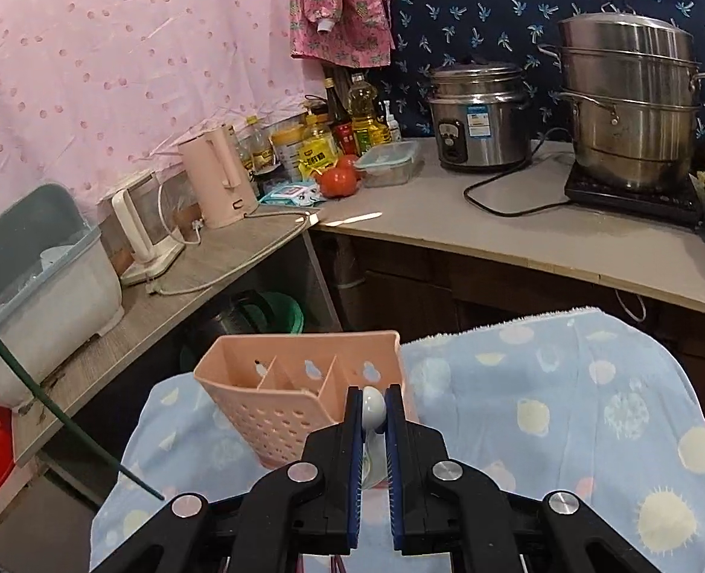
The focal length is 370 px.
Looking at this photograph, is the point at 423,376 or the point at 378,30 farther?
the point at 378,30

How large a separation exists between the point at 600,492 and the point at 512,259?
0.379 m

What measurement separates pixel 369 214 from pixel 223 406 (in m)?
0.554

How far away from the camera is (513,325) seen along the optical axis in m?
0.454

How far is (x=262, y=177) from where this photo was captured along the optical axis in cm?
101.9

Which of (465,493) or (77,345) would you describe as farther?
(77,345)

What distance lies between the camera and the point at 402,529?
0.062 m

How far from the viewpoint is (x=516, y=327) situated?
0.442 meters

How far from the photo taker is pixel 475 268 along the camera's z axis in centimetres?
70.6

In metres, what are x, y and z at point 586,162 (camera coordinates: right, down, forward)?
(0.445, -0.248, 0.593)

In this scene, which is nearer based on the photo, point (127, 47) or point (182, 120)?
point (127, 47)

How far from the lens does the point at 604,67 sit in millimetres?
431

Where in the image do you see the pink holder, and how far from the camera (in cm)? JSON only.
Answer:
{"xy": [288, 403], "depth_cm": 27.6}

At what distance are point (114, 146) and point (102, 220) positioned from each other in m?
0.186

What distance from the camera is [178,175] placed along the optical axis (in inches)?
36.15

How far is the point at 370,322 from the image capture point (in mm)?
1125

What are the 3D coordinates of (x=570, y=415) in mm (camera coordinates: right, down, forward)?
(213, 125, 308)

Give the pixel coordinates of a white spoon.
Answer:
(374,407)

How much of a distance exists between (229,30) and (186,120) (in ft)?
1.062
